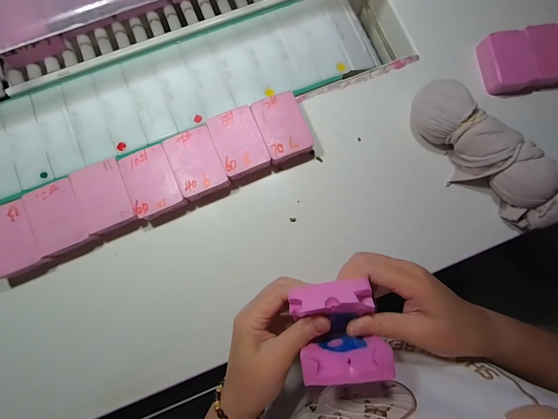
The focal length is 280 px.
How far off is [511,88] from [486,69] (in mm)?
37

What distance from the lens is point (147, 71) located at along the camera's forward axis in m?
0.346

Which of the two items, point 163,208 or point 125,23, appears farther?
point 125,23

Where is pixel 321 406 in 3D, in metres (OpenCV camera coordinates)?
(0.039, 0.180, 0.256)

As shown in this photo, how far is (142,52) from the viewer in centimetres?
35.2

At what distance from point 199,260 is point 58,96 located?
0.862 feet

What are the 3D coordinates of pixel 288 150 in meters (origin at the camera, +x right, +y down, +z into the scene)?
(0.011, -0.068, 0.319)

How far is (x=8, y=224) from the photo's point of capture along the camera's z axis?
0.298 metres

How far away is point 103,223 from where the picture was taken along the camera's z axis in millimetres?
304

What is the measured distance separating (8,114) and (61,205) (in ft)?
0.473

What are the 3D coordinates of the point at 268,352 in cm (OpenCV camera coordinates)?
(-0.8, 12.1, 23.6)

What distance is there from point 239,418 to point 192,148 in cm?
26.7

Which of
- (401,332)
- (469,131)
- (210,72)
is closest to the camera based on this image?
(401,332)

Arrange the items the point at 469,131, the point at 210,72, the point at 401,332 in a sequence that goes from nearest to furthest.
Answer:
the point at 401,332, the point at 469,131, the point at 210,72

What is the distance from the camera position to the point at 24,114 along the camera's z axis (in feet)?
1.099

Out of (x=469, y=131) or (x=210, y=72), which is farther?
(x=210, y=72)

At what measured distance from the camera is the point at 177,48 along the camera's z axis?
354 mm

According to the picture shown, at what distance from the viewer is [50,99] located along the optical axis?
13.37 inches

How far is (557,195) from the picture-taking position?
0.295 m

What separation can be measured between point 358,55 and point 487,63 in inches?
6.32

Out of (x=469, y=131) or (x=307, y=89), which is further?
(x=307, y=89)

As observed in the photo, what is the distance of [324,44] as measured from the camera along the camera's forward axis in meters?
0.353

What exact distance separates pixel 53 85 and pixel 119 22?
116 mm
